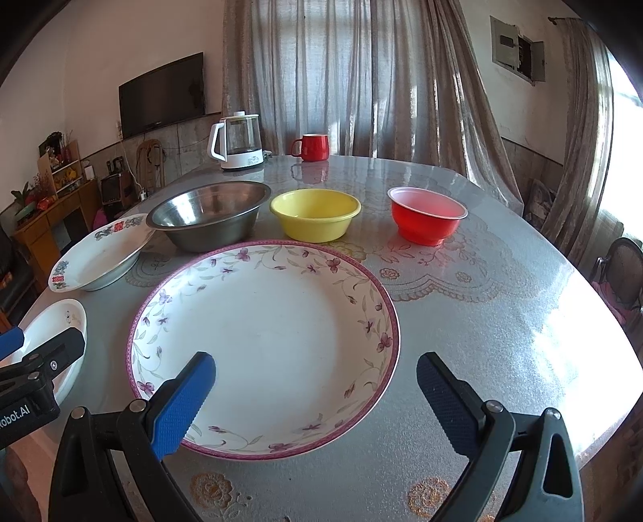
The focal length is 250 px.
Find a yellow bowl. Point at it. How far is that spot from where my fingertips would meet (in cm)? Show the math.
Where the fingertips would meet: at (317, 348), depth: about 12.9 cm
Yellow bowl: at (302, 207), depth: about 34.9 cm
Ahead = object depth - fingertip depth = 34.9 - 12.9 = 22.0 cm
Right of the fingertips: about -2.0 cm
Down from the fingertips: about -14.3 cm
Total distance = sqrt(ahead^2 + right^2 + down^2) = sqrt(22.0^2 + (-2.0)^2 + (-14.3)^2) = 26.3 cm
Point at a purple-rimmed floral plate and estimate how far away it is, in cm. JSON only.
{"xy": [297, 327], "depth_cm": 19.5}
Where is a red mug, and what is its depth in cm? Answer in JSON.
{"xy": [316, 149], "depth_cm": 68.5}
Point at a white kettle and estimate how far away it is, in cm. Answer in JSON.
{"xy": [240, 140], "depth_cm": 60.6}
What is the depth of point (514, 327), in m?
0.19
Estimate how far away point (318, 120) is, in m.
1.56
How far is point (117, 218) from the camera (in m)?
1.58
